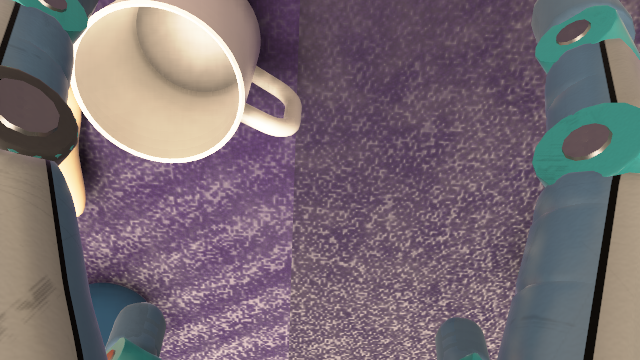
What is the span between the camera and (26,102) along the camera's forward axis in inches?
2.36

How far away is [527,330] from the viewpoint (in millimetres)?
50

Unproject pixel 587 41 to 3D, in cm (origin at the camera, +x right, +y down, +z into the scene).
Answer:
(4.3, -2.2, 7.7)

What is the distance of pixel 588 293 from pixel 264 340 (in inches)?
19.52

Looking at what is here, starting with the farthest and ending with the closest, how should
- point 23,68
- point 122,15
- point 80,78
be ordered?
point 122,15
point 80,78
point 23,68

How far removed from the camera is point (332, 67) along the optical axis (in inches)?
13.24

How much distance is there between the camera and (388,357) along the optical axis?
523 mm

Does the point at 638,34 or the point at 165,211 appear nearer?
the point at 638,34

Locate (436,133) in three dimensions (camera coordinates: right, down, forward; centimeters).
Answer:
(9.0, -3.6, 36.5)

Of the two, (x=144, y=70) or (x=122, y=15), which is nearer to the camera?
(x=122, y=15)

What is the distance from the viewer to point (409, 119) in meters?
0.359

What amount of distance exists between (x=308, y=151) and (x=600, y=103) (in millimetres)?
314

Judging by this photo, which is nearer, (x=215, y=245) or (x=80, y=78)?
(x=80, y=78)

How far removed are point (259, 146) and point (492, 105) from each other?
18.0cm

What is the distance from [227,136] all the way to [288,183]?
138 millimetres

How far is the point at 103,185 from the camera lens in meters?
0.397

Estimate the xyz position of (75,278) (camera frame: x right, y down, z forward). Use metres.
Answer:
(-0.027, 0.011, 0.052)

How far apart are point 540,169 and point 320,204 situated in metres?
0.342

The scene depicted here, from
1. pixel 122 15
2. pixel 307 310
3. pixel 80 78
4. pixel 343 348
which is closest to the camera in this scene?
pixel 80 78

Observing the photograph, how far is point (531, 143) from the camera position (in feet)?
1.212

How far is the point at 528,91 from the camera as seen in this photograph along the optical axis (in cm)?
34.5

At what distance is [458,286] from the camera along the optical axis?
0.459 metres

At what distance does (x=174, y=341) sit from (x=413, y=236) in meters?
0.285
